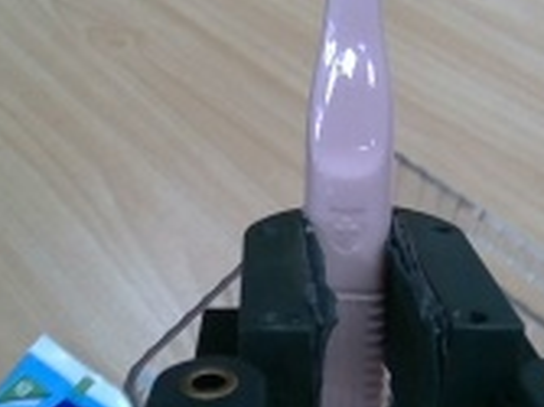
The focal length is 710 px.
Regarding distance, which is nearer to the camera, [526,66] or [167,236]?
[167,236]

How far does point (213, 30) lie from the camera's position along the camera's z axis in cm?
39.5

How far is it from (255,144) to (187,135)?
3.5 cm

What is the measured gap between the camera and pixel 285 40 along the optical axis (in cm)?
38.6

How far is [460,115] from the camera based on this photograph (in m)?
0.343

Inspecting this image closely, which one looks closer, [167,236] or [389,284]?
[389,284]

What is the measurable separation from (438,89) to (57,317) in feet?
0.691

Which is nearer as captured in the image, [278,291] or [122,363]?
[278,291]

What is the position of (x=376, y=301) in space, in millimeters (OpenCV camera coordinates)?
(14, 13, 96)

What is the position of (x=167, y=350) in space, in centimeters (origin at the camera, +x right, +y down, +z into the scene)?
(-2.5, 3.5, 16.9)

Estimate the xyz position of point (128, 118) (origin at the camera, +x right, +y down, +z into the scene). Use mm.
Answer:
(-72, -42, 360)

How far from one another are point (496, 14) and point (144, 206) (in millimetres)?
216

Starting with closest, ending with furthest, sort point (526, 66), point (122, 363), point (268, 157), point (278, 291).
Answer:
point (278, 291)
point (122, 363)
point (268, 157)
point (526, 66)

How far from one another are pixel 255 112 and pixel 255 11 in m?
0.078

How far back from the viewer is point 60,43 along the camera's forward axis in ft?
1.310

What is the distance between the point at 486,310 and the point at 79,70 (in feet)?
1.128

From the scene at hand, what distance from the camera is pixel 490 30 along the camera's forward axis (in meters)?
0.378

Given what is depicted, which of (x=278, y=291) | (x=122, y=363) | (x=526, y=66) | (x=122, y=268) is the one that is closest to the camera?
(x=278, y=291)

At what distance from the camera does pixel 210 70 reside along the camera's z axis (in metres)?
0.377

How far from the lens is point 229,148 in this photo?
34.2 cm

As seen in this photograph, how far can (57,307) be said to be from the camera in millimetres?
298

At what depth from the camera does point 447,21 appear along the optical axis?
1.263 ft

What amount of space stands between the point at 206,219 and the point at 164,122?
6.6 cm
